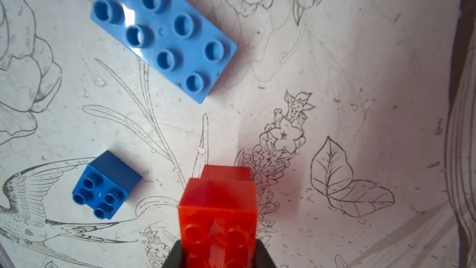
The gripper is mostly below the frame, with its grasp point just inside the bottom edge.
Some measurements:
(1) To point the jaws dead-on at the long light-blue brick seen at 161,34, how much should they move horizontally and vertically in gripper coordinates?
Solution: Move 26 mm left and 90 mm up.
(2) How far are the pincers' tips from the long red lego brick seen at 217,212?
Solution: Looks like 32 mm.
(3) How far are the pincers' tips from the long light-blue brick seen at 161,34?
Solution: Looks like 100 mm.
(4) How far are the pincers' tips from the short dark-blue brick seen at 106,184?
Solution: Looks like 84 mm.
